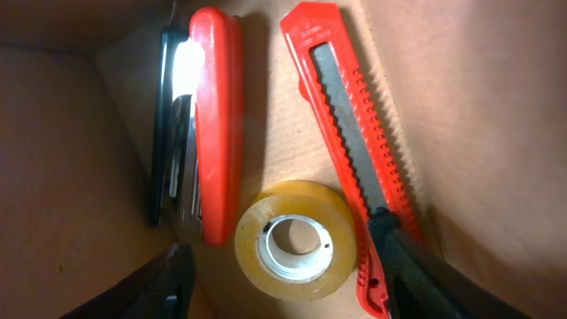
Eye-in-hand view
Q: If I'm looking through this camera, how far away is point (115, 35)? [cm] Leave out the unit.
A: 13.8
Q: Work out how far point (33, 169) is from point (399, 198). [cm] Leave out the unit.
A: 14.7
Q: So how far away from us is point (33, 169) in this picture? [cm] Leave out the unit.
A: 10.8
Q: For this photo, is point (194, 104) or point (117, 100) closer to the camera?
A: point (194, 104)
Q: For point (269, 97) and point (252, 302), whose distance to the camera is larger?
A: point (252, 302)
Q: How far away does point (399, 198) sit from the point where this was shot? [cm] Leave out the unit.
A: 12.5
